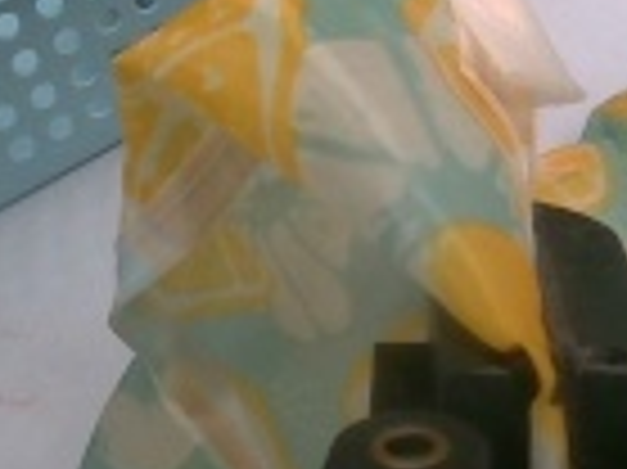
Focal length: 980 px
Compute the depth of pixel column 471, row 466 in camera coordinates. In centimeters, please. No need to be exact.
7 centimetres

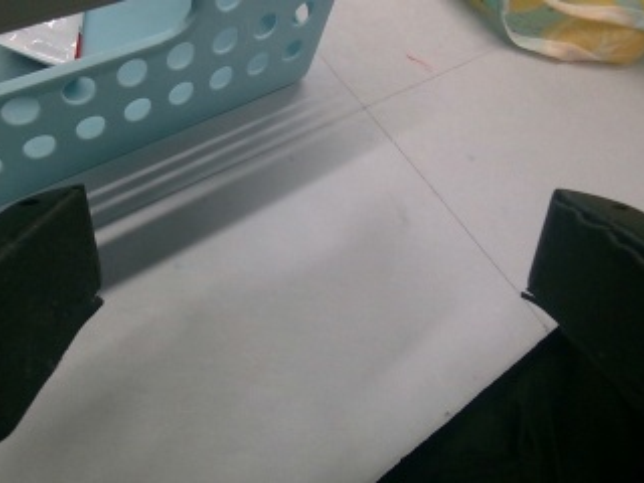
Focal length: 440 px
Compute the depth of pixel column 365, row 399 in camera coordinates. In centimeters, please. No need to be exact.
13 centimetres

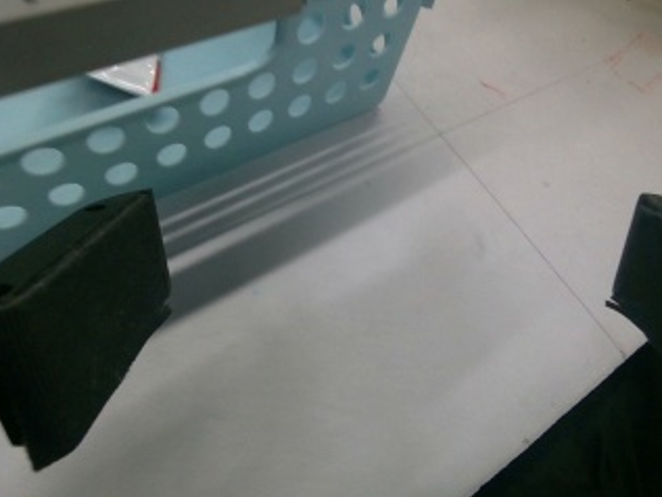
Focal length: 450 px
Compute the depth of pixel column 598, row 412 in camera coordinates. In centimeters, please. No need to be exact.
14 centimetres

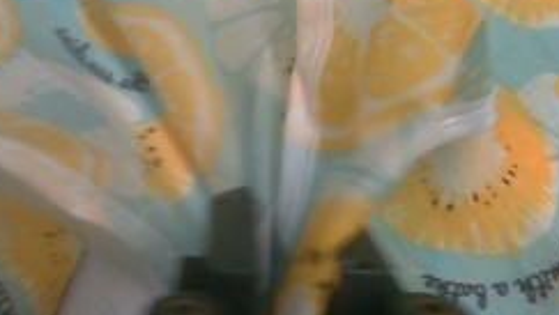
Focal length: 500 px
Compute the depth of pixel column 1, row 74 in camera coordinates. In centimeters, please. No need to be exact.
10 centimetres

